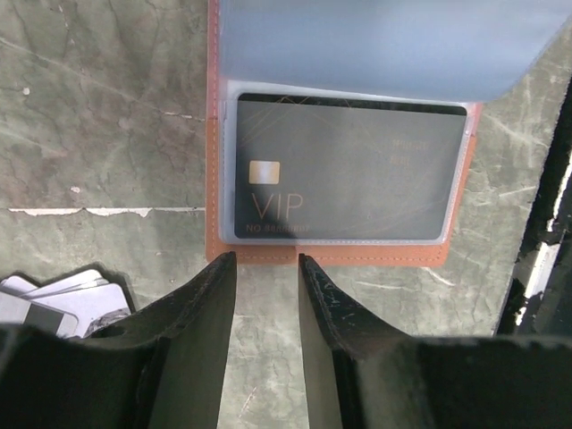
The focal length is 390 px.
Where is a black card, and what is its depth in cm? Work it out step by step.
Position in the image: (348, 161)
Endpoints: (236, 166), (454, 173)
Apparent size = sqrt((454 - 236)^2 + (173 - 166)^2) = 218 px
Actual size ≈ 8.8 cm
Distance from the camera = focal length * actual size / apparent size = 390 * 8.8 / 218 = 15.7 cm
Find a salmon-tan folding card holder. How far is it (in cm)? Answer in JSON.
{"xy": [350, 85], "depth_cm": 13.5}
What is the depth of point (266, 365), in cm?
18.7
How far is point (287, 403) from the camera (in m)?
0.20
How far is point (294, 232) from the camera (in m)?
0.15
